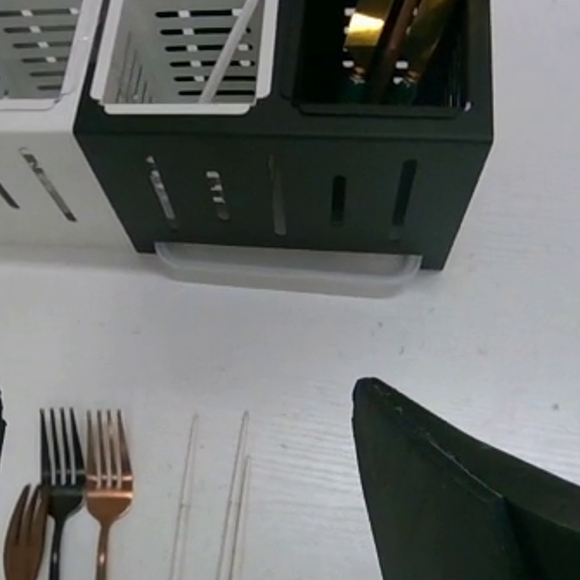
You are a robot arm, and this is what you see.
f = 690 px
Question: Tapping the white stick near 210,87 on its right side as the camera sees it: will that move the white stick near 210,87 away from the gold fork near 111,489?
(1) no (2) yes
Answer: 1

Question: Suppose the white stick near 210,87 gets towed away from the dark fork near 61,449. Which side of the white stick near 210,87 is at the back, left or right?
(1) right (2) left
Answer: 2

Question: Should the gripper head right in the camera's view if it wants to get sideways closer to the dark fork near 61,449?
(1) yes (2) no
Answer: 2

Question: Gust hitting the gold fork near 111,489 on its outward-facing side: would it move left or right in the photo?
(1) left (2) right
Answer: 2

